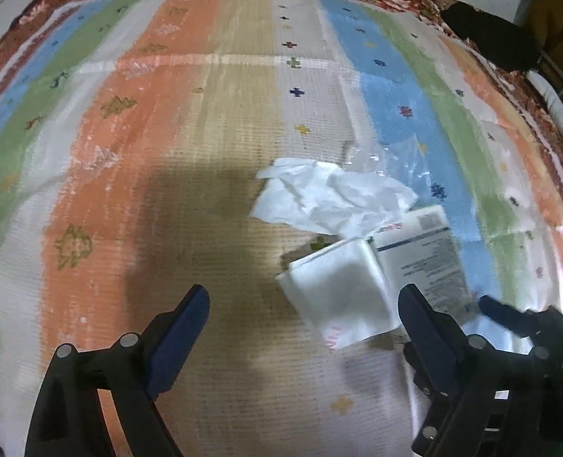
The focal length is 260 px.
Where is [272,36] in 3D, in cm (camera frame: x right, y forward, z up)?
(-1.9, 30.3, 27.7)

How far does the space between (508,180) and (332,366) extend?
38.0 cm

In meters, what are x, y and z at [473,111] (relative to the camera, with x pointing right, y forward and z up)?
(0.344, 0.340, 0.212)

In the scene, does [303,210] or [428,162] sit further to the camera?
[428,162]

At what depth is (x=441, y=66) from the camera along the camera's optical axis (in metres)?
0.391

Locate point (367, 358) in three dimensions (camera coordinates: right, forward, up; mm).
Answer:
(58, 159, -92)

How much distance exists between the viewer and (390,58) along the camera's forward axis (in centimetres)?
34.0

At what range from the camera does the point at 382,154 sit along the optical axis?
242mm

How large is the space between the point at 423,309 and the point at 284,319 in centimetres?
10.1

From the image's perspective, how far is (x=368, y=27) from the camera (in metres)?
0.385

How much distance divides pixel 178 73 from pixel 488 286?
1.349 ft

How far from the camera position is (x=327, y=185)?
0.642 ft

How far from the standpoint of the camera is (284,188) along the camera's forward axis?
0.195 metres

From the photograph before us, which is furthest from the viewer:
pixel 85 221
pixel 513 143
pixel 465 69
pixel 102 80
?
pixel 465 69

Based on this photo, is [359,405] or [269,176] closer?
[359,405]

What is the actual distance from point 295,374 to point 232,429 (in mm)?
59

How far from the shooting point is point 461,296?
0.159m

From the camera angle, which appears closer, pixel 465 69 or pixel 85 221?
pixel 85 221

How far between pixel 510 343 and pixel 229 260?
29.6 centimetres

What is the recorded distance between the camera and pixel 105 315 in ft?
0.470

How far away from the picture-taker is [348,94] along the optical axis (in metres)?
0.271

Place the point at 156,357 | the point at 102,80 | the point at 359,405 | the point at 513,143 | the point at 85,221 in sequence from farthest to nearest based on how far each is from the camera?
the point at 513,143
the point at 102,80
the point at 85,221
the point at 359,405
the point at 156,357

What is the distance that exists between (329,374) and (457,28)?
1103 millimetres
